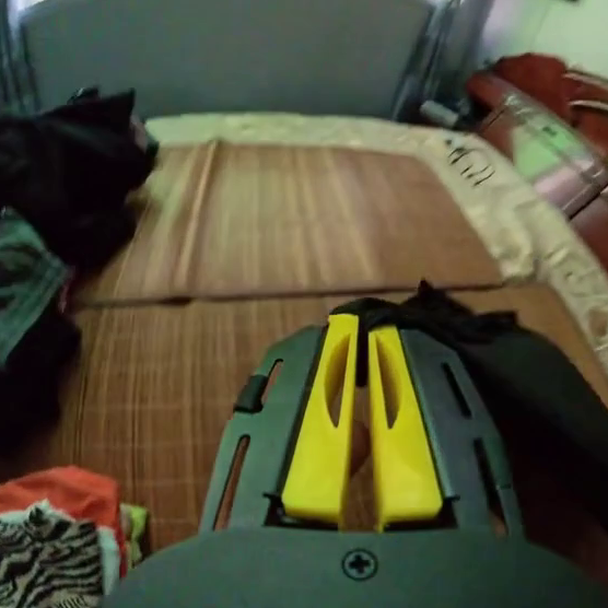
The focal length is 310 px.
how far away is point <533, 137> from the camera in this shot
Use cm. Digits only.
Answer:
98.2
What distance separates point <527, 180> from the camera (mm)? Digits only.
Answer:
955
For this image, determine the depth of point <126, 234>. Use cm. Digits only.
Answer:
64.3
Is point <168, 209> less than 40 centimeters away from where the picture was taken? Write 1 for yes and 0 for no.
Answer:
0
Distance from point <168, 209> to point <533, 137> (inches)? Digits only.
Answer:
55.9
